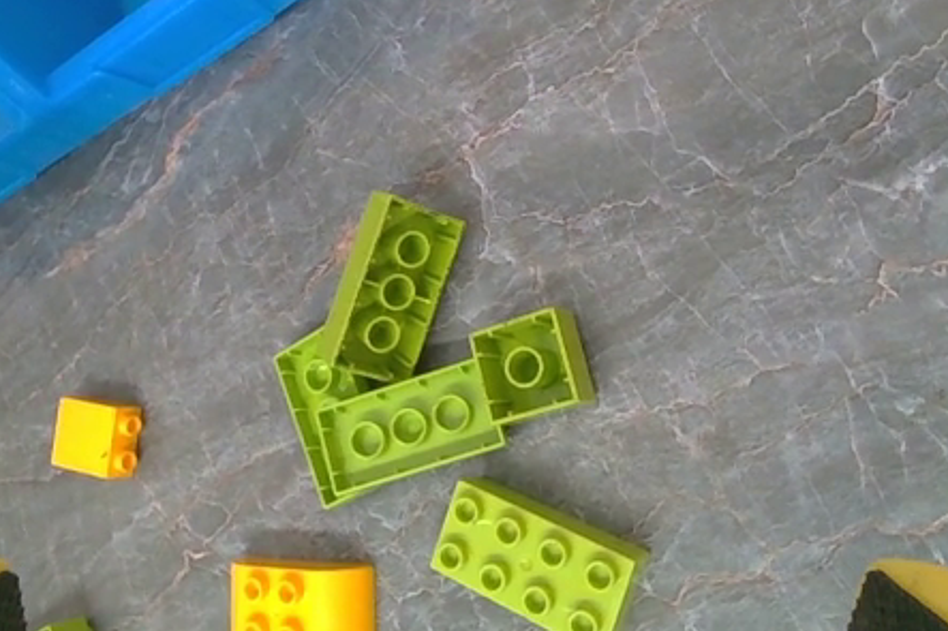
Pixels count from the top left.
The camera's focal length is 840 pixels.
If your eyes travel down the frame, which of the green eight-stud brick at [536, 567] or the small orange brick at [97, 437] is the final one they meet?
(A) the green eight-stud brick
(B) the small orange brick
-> (A) the green eight-stud brick
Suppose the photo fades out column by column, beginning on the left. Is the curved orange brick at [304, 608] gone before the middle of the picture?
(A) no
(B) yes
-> (B) yes
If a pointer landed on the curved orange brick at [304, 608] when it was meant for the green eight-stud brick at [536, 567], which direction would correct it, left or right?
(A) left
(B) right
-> (B) right
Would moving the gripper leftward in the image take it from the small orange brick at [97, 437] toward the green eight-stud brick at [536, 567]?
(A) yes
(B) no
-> (B) no
